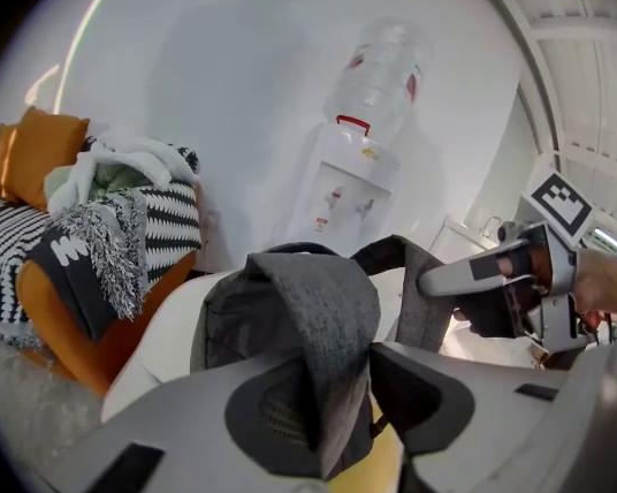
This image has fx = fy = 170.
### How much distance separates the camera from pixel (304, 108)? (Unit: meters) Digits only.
0.575

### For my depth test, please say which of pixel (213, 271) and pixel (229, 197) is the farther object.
pixel (213, 271)

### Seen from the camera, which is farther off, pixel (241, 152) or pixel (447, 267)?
pixel (241, 152)

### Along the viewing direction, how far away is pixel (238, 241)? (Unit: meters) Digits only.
0.773

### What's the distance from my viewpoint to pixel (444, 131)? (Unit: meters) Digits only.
0.661

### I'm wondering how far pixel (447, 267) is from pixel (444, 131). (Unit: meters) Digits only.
1.017

